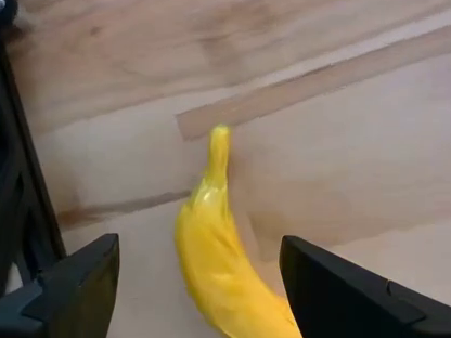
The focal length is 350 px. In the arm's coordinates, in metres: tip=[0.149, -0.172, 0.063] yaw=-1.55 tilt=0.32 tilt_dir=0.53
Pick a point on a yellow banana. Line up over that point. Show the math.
Yellow banana: at (235, 283)
Going straight down, the gripper lands at: (215, 224)
Error right in the image ≈ 0.008 m
Error up in the image ≈ -0.025 m
Image right, in the arm's axes = (cos(yaw), sin(yaw)) = (cos(-1.55), sin(-1.55)) = (0.021, -1.000)
Image up, in the arm's axes = (-sin(yaw), cos(yaw)) = (1.000, 0.021)
Move = error right · image right + error up · image up = 0.008 · (0.021, -1.000) + (-0.025) · (1.000, 0.021) = (-0.025, -0.009) m
Target = tip + move = (0.149, -0.172) + (-0.025, -0.009) = (0.124, -0.181) m
Distance to move = √((-0.025)² + (-0.009)²) = 0.027 m
Lined up before the move (within 0.02 m)? 0.027 ≥ 0.02, so no
